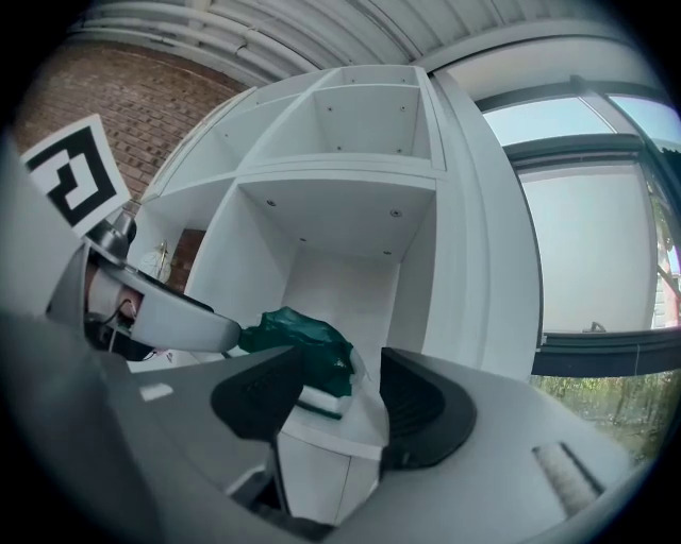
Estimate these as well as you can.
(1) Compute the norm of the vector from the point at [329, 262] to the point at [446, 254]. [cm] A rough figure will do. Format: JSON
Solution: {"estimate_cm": 29}
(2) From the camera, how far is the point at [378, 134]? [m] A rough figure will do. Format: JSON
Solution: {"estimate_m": 0.36}
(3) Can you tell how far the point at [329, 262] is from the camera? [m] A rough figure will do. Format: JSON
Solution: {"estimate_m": 0.38}
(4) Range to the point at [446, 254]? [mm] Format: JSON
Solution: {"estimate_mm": 114}
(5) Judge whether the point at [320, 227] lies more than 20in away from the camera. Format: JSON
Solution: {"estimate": false}
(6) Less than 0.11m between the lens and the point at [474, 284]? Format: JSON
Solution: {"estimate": false}
